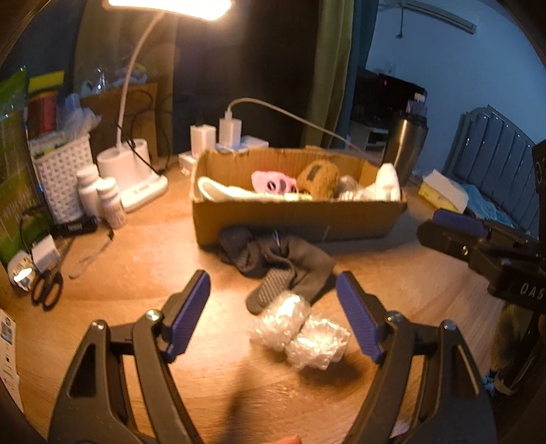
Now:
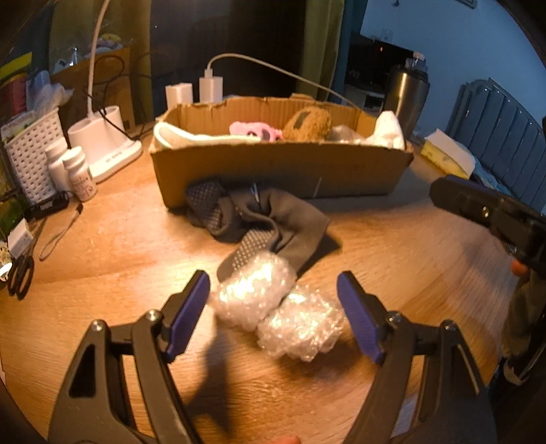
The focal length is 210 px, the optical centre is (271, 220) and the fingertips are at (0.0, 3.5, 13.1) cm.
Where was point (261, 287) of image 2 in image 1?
[285, 319]
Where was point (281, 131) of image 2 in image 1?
[295, 180]
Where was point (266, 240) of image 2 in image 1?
[285, 277]
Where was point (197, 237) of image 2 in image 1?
[227, 272]
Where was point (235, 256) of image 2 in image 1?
[260, 289]
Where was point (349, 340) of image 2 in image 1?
[354, 354]
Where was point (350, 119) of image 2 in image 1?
[355, 168]
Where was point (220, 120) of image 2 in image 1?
[243, 167]
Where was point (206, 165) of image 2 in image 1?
[238, 215]
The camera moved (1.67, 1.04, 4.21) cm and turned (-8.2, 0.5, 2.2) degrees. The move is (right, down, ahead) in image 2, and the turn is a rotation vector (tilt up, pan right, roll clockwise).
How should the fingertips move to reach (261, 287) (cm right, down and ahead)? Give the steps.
In image 1: (285, 319)
Lens distortion: too large to triangulate
Depth by eye ~ 10.6 cm
Right of the camera ~ -0.6 cm
Down from the camera ~ 3.5 cm
From the fingertips = (right, down, depth) - fingertips = (-0.6, 3.5, 10.6) - (0.0, 3.5, 13.1) = (-0.6, 0.0, -2.5) cm
Between the fingers? yes
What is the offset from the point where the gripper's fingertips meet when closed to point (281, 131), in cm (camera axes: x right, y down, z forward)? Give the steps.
In image 1: (295, 180)
Lens distortion: too large to triangulate
Depth by eye ~ 25.6 cm
Right of the camera ~ 1.2 cm
Down from the camera ~ -11.7 cm
From the fingertips = (right, down, depth) - fingertips = (1.2, -11.7, 25.6) - (0.0, 3.5, 13.1) = (1.2, -15.2, 12.5) cm
Between the fingers? no
